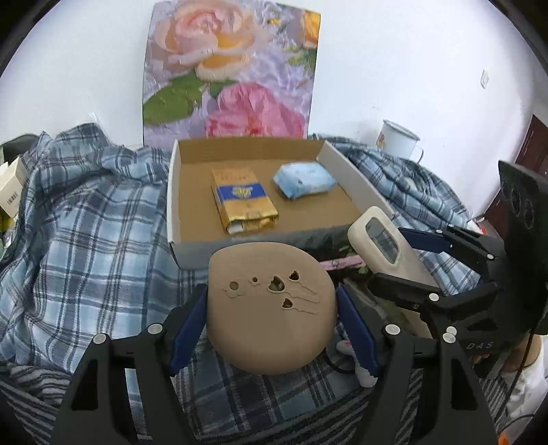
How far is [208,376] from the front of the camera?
11.6 cm

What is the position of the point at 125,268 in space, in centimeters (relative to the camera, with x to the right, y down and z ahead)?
(-13.9, 3.5, 15.9)

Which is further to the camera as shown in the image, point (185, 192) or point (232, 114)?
point (232, 114)

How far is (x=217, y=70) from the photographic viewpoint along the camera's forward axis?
0.837 ft

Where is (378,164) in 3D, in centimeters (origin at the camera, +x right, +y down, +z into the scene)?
(19.0, -12.0, 33.4)

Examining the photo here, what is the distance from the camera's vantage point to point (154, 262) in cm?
15.6

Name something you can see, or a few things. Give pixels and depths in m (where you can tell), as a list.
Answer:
- floral panel (233, 75): 0.269 m
- open cardboard box (247, 240)
- white mug (399, 140): 0.390 m
- gold-and-blue packet (243, 202): 0.216 m
- blue plaid cloth (86, 223)
- pale blue tissue pack (303, 180): 0.250 m

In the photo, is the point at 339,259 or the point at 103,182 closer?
the point at 339,259

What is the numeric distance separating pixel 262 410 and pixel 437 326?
122mm

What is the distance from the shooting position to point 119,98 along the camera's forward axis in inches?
9.86

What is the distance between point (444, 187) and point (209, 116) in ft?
1.70

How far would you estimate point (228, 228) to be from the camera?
20.2cm

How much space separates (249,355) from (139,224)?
18.5 centimetres

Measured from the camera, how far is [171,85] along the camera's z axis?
0.24 m

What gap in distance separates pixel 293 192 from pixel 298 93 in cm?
21.0

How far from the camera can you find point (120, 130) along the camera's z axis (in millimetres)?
297

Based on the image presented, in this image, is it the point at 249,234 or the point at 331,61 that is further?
the point at 331,61

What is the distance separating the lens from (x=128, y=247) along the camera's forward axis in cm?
17.5
